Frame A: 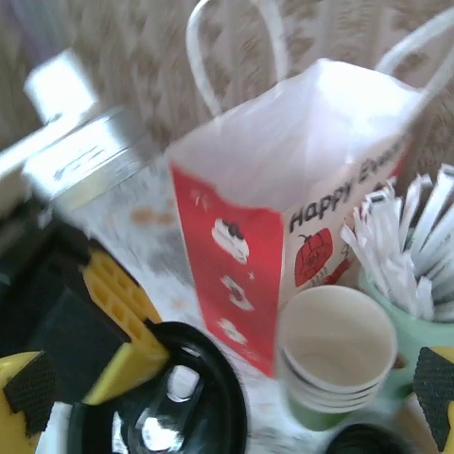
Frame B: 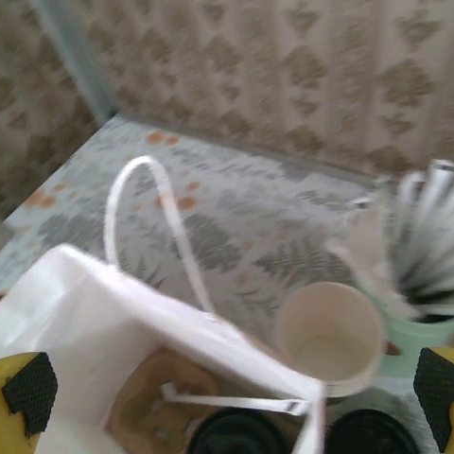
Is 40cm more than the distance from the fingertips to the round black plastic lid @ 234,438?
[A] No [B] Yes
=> [B] Yes
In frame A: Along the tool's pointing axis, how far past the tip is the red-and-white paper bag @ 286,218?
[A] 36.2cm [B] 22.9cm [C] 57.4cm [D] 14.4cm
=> [D] 14.4cm
